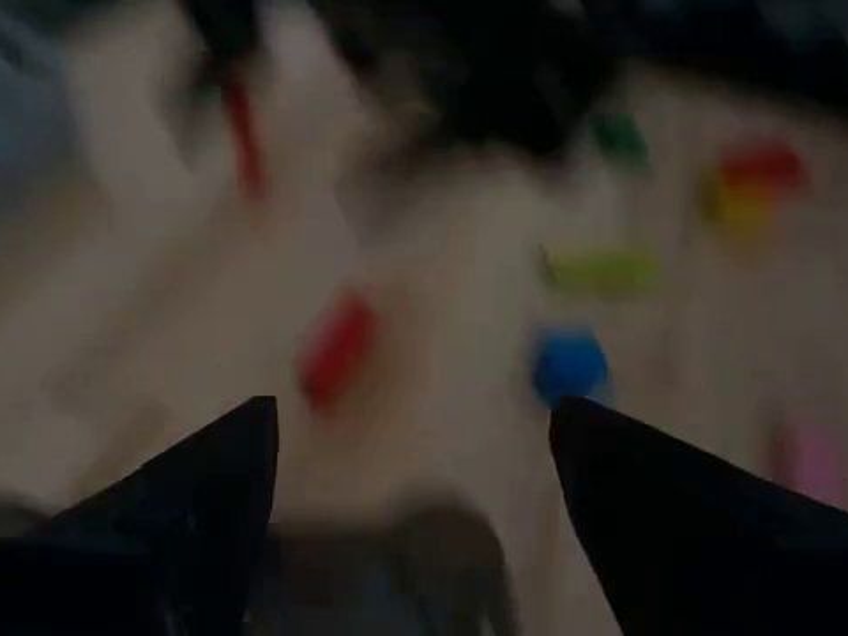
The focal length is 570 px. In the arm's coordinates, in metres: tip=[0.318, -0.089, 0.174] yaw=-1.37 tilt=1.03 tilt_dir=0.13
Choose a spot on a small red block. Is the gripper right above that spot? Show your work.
Small red block: pixel (333, 361)
Going straight down, the gripper lands at: (339, 621)
Error right in the picture ≈ -0.009 m
Error up in the picture ≈ 0.124 m
Picture right, in the arm's axes = (cos(yaw), sin(yaw)) = (cos(-1.37), sin(-1.37)) = (0.199, -0.980)
Picture up, in the arm's axes = (-sin(yaw), cos(yaw)) = (0.980, 0.199)
Move = error right · picture right + error up · picture up = -0.009 · (0.199, -0.980) + 0.124 · (0.980, 0.199) = (0.120, 0.033) m
Goal = tip + move = (0.318, -0.089) + (0.120, 0.033) = (0.438, -0.056) m
Length of the move = √(0.120² + 0.033²) = 0.124 m
Lined up (within 0.02 m)? 0.124 ≥ 0.02, so no
